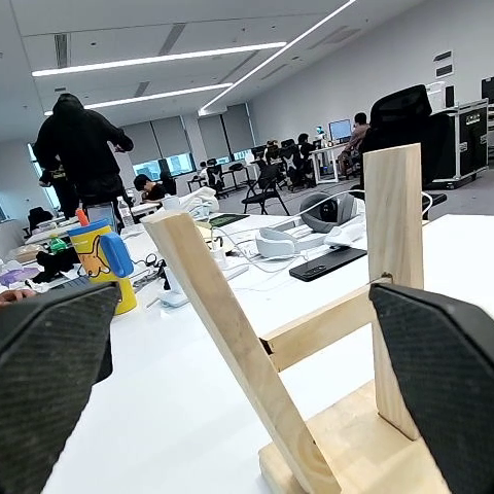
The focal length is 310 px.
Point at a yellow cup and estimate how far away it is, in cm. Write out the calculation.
Pixel: (101, 249)
Edges: (88, 224), (130, 309)
Size in pixels = √((130 - 88)² + (309 - 224)²) = 95 px
Real size ≈ 20.6 cm
Depth = focal length · real size / size in pixels = 310 · 20.6 / 95 = 67.2 cm
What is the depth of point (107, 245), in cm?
64.4
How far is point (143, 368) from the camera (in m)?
0.468
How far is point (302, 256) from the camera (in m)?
0.745
